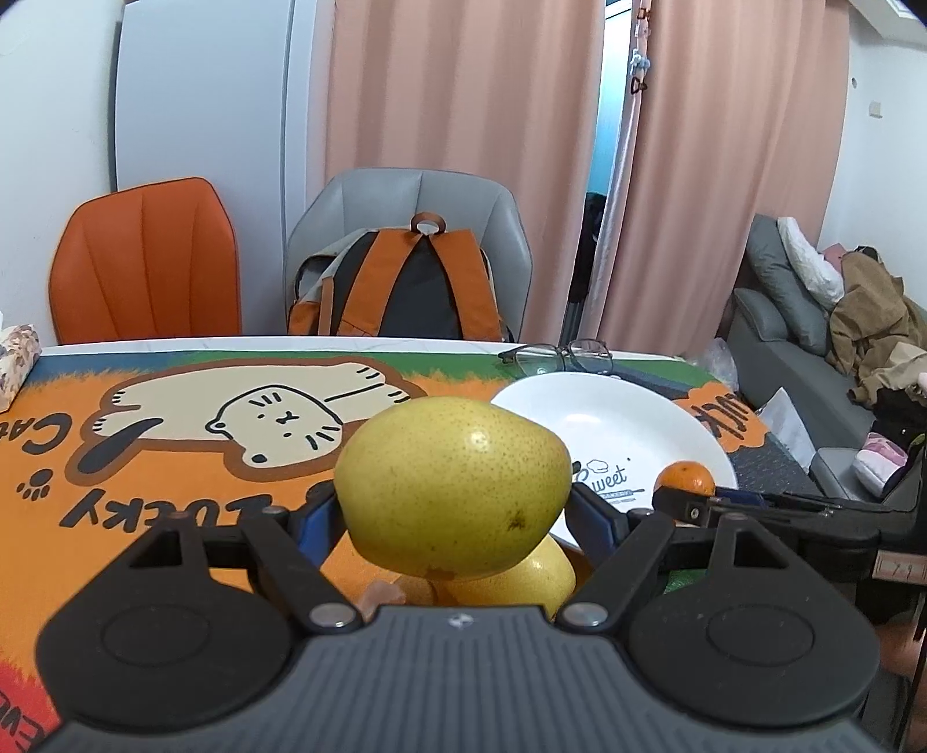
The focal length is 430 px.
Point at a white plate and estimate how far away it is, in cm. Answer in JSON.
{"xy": [614, 416], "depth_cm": 36.6}
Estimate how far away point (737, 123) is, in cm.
126.8
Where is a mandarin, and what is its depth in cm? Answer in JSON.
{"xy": [686, 479], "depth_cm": 23.3}
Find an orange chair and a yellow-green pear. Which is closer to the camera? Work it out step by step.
Orange chair: at (146, 262), depth ≈ 76.1 cm
Yellow-green pear: at (452, 486), depth ≈ 10.9 cm
Compare the depths: 10.9 < 76.1
Closer to the camera: yellow-green pear
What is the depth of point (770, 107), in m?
1.230
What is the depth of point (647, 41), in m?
1.065
